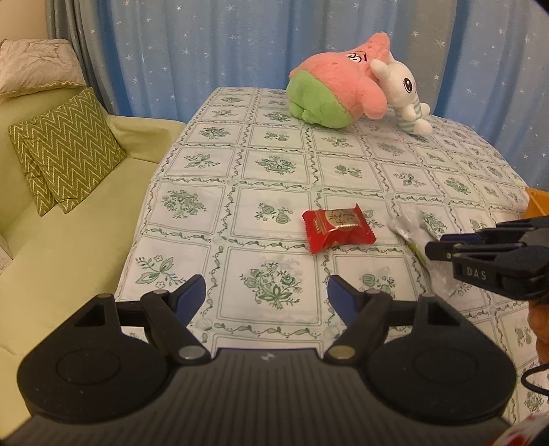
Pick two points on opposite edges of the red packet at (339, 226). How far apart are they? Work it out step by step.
Real size ≈ 3.5 cm
Endpoints: (336, 209), (342, 244)
Size in pixels = √((342 − 336)² + (244 − 209)²) = 36 px
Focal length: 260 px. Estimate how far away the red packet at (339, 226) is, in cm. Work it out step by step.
Depth = focal length × real size / size in pixels = 260 × 3.5 / 36 = 25.3 cm
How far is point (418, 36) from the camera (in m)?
0.482
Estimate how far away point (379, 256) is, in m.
0.244
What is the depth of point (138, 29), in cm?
71.8
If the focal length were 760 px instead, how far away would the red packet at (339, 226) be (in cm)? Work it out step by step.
Depth = focal length × real size / size in pixels = 760 × 3.5 / 36 = 73.9 cm
